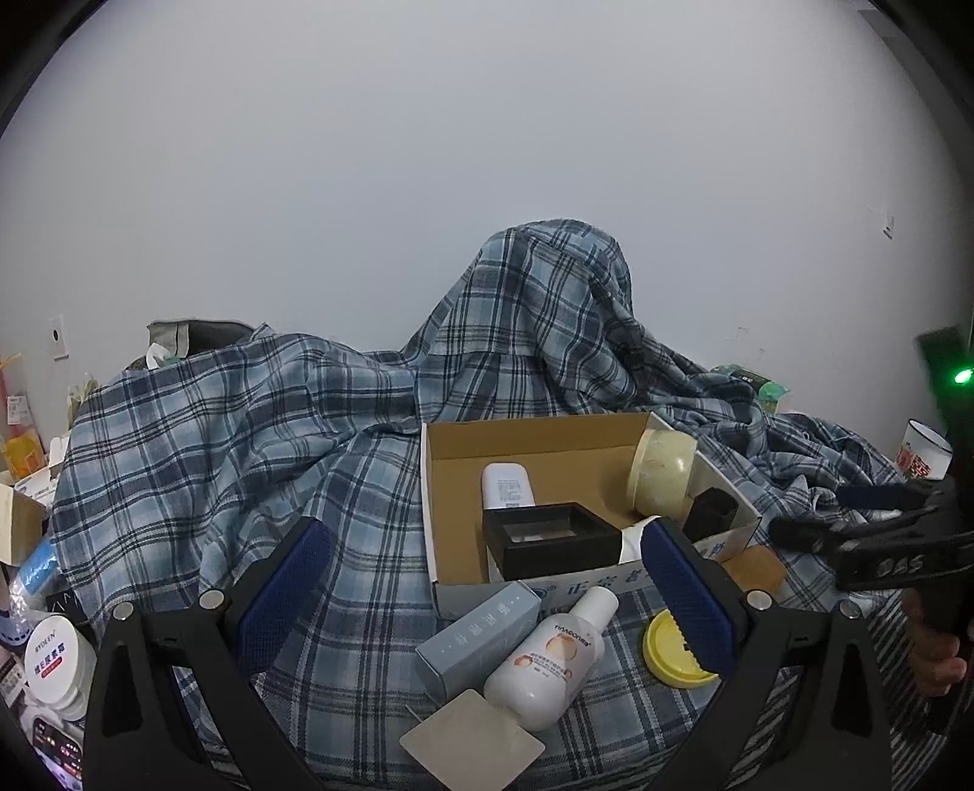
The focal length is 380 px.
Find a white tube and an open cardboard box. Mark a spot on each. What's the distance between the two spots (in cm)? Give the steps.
White tube: at (504, 483), depth ≈ 29.9 cm
Open cardboard box: at (450, 439), depth ≈ 34.6 cm
Gap in the image plane ≈ 5.8 cm
Depth gap = 34.6 - 29.9 = 4.7 cm
Straight-line distance = √(gap in the image plane² + depth gap²) = √(5.8² + 4.7²) = 7.5 cm
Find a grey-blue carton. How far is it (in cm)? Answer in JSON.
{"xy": [478, 636], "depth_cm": 14.5}
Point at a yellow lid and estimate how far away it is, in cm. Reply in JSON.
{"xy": [660, 648], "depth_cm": 16.6}
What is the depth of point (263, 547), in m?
0.207
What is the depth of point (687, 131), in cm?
40.7
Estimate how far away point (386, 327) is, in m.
0.489
